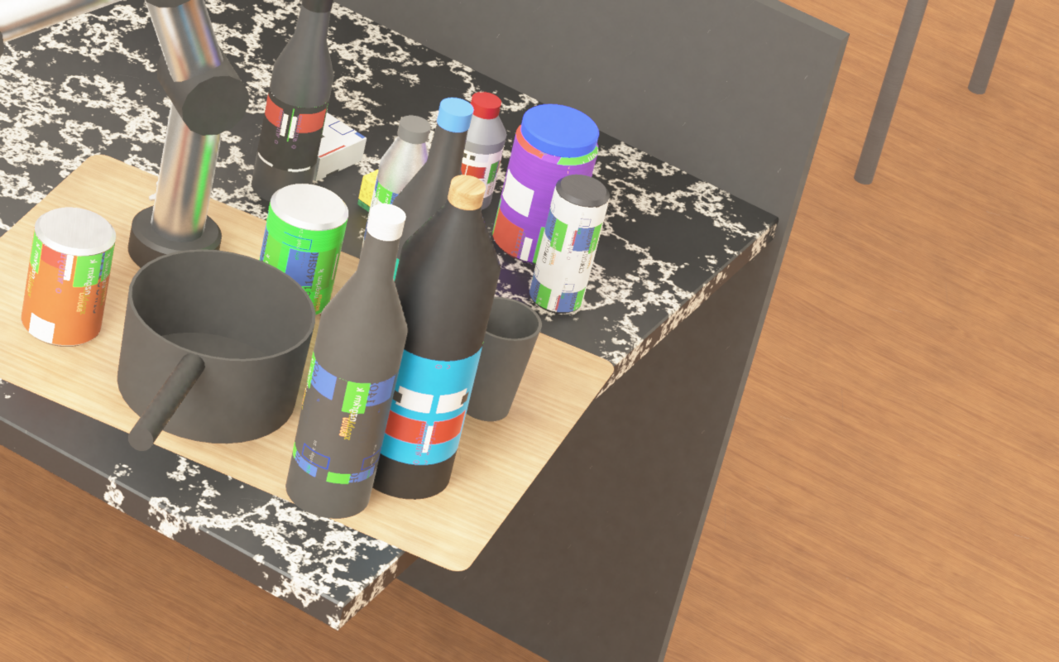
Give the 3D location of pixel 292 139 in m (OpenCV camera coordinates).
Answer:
(-0.232, -0.188, 3.457)

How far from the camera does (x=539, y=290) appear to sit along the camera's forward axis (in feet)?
11.26

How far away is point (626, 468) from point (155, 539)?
592 mm

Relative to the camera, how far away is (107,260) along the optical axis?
10.497ft

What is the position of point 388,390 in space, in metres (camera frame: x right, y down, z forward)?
(-0.122, 0.052, 3.050)

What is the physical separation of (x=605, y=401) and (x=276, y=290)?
2.387 ft

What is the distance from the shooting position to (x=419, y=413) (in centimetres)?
310.0

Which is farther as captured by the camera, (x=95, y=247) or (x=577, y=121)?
(x=577, y=121)

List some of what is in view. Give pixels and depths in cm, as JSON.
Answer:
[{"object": "bottle", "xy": [352, 381], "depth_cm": 302.5}, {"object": "pot", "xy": [218, 324], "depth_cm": 328.6}]

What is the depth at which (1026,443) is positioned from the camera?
183.33 inches

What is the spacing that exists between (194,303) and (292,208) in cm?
12.8

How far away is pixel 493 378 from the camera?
3.24 meters

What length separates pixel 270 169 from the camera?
3.48 meters

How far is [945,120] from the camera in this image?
530.9 centimetres

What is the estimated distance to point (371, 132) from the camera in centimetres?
364.4

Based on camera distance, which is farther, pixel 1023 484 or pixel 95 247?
pixel 1023 484

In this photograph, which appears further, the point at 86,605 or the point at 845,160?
the point at 845,160

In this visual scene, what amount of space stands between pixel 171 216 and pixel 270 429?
266 millimetres
